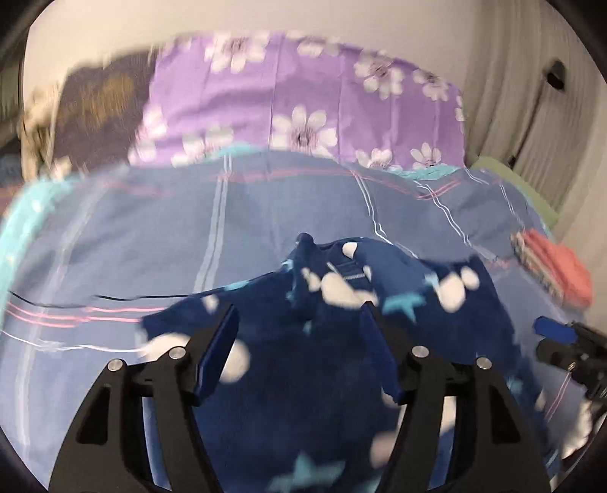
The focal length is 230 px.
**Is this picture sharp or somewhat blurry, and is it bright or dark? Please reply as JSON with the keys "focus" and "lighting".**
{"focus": "somewhat blurry", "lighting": "bright"}

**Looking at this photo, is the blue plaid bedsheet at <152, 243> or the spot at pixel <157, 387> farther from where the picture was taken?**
the blue plaid bedsheet at <152, 243>

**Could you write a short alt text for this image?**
A gripper reaches toward a navy cloth with stars and pale spots, lying on a bed with blue striped bedding and a purple floral pillow.

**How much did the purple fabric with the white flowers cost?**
I can't tell its price from a photo.

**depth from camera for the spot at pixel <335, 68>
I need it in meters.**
0.696 metres

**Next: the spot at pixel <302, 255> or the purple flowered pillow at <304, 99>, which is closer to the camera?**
the spot at pixel <302, 255>

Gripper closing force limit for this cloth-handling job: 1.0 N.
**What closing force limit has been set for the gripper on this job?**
The gripper's closing force limit is set to 1.0 N.

